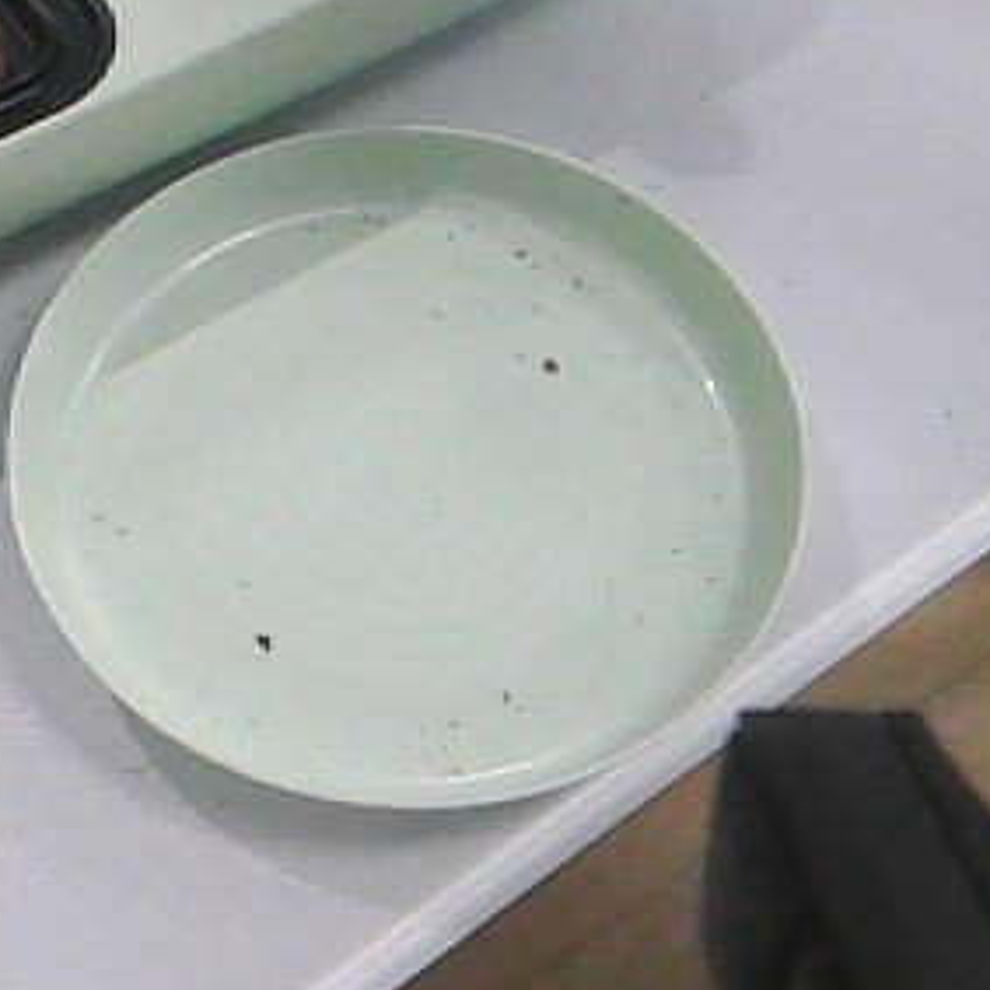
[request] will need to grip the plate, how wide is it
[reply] Approx. 18.3cm
